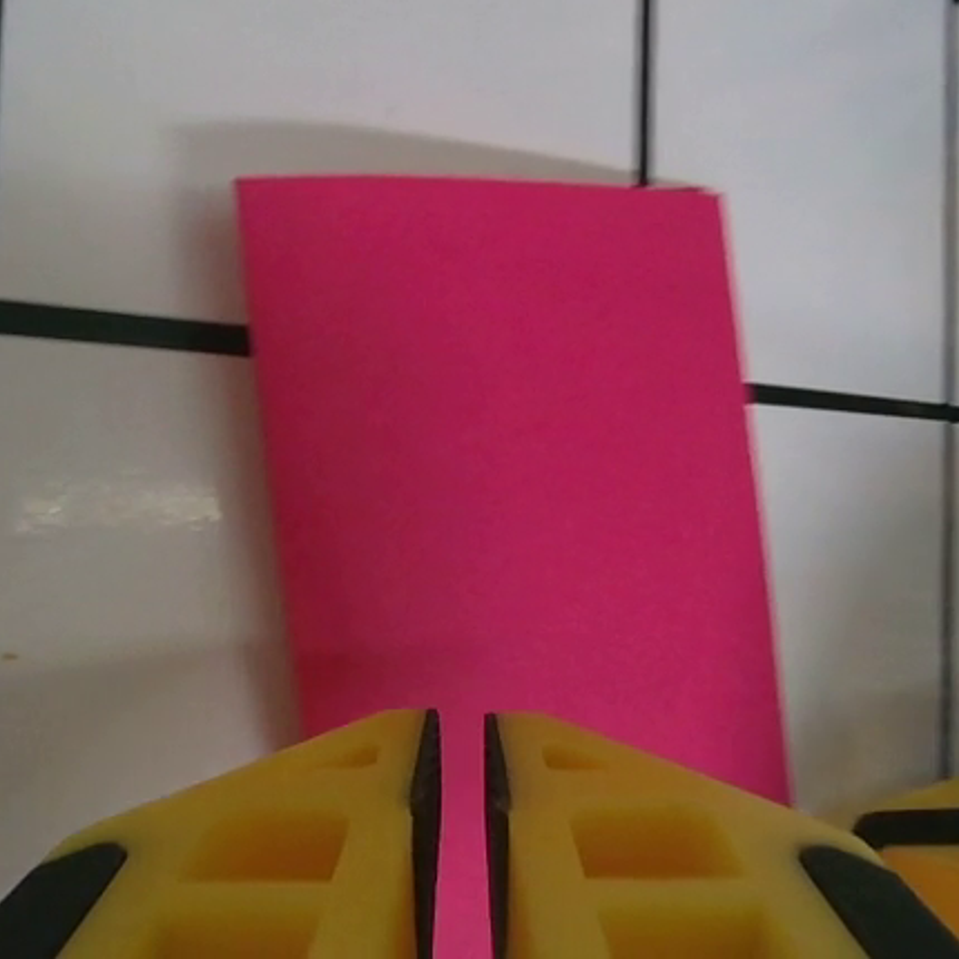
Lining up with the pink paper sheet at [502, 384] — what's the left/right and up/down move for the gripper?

The planar move that aligns the end effector with the pink paper sheet is 6 millimeters to the right and 20 millimeters up.

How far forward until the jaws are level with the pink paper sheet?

The pink paper sheet lies ahead of the gripper tips, along the gripper axis, by 52 millimeters.

